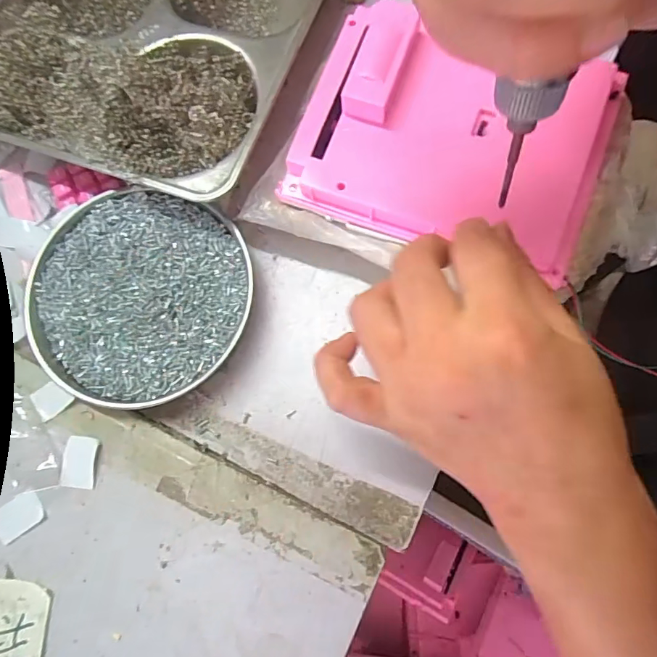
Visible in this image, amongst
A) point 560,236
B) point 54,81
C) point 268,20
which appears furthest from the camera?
point 268,20

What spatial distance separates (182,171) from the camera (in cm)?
27.8

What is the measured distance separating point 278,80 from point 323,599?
0.300 meters

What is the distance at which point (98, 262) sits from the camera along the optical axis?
0.967ft

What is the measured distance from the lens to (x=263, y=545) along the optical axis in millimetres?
260

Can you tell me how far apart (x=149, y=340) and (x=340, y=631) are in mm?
195

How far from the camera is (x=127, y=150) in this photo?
0.916ft

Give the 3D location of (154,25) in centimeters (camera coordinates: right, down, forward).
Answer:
(-11.3, -19.6, 30.5)

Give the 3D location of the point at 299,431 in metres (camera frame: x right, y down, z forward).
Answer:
(-0.017, 0.061, 0.279)

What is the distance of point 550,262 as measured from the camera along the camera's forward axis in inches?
9.53

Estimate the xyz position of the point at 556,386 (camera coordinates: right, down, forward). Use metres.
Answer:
(0.077, 0.020, 0.159)

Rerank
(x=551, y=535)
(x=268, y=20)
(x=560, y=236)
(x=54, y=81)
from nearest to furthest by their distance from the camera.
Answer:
(x=551, y=535) < (x=560, y=236) < (x=54, y=81) < (x=268, y=20)

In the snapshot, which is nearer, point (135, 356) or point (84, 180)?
point (135, 356)

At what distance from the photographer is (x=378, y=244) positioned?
265 mm

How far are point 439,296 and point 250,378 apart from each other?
15.2cm

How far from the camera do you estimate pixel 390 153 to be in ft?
0.827

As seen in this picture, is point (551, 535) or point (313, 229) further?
point (313, 229)

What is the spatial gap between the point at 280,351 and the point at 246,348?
0.022m

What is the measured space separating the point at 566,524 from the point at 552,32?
15.7 centimetres

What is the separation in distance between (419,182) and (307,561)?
0.698 ft

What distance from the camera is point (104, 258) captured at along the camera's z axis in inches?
11.61

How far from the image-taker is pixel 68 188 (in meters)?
0.317
